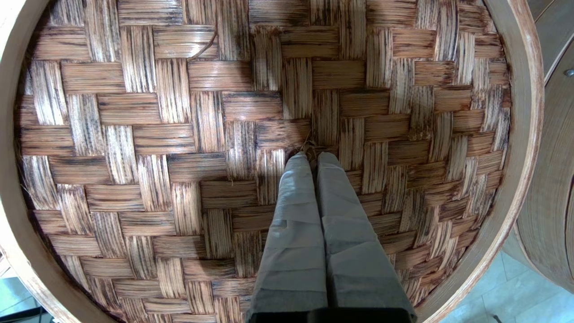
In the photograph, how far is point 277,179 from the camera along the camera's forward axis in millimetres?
133

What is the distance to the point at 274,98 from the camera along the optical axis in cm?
12.2

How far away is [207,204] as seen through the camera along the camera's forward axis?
13.2cm

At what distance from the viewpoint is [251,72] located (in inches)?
4.63

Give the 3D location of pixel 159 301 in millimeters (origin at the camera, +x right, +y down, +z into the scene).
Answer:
(-65, 70, 145)

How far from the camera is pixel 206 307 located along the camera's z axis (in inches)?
5.91

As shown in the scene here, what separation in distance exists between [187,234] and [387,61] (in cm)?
12.0

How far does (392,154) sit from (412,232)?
0.158 ft

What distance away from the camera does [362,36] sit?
0.120 meters

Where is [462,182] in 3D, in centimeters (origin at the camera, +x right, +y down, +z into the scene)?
(9.5, 1.0, 15.4)

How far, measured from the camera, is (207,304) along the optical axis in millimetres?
150

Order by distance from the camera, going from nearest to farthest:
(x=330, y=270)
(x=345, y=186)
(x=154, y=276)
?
1. (x=330, y=270)
2. (x=345, y=186)
3. (x=154, y=276)

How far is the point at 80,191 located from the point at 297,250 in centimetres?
10.6

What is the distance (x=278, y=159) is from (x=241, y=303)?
82mm

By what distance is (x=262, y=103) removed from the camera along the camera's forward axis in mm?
122

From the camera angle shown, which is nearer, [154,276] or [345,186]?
[345,186]

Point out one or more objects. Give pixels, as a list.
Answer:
- lid (179, 134)
